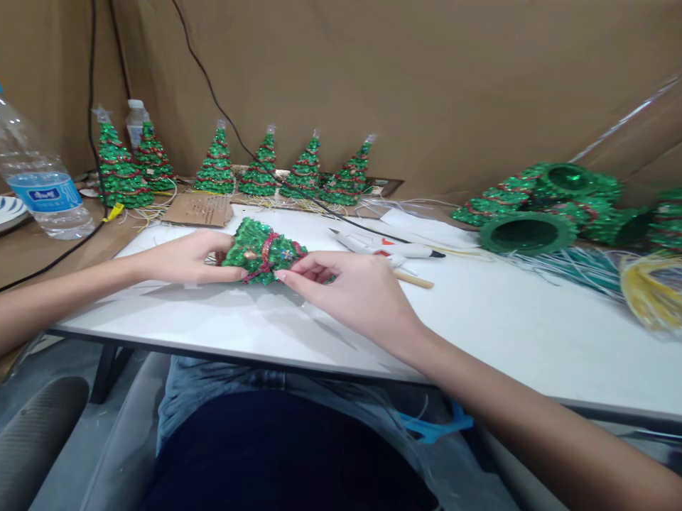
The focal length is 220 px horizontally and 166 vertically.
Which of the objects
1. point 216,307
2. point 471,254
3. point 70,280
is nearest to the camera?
point 70,280

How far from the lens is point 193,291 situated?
21.7 cm

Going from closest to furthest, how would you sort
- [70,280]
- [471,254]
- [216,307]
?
[70,280] < [216,307] < [471,254]

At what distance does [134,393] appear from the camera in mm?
307

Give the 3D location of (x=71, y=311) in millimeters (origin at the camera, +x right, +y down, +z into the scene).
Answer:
(-211, 65, 115)

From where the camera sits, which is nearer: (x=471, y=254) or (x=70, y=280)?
(x=70, y=280)

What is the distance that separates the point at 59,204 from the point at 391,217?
59.9 cm

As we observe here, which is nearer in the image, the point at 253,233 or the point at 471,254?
the point at 253,233

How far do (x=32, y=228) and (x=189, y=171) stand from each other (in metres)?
0.424

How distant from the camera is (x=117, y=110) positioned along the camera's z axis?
0.340 meters

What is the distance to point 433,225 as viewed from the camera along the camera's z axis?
1.942ft

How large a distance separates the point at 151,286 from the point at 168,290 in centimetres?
2.3

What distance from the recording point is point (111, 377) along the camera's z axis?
508 millimetres

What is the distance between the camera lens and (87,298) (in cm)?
12.1

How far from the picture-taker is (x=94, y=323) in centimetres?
13.7

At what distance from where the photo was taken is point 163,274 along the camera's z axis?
0.517 feet

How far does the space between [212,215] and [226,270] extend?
25.2 centimetres

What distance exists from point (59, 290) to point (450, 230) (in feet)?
2.124

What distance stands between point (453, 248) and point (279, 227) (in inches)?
12.19

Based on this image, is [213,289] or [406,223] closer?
[213,289]

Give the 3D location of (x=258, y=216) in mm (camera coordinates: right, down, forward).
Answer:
(-156, -108, 445)

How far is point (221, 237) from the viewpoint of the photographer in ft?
0.637

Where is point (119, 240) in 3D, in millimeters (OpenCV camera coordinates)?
(-299, -30, 229)
